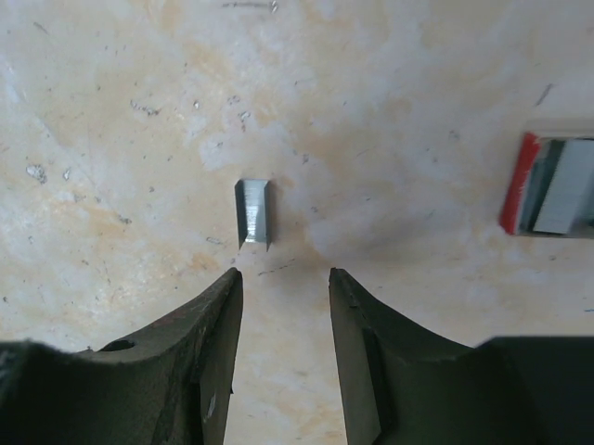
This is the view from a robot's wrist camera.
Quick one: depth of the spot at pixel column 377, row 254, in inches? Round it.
6 in.
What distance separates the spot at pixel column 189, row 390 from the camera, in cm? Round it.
7 cm.
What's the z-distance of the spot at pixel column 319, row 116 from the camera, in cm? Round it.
14 cm.
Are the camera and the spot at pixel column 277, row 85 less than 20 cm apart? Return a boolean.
True
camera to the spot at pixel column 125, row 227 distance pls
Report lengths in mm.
169 mm.
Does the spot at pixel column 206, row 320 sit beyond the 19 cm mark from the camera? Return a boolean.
False
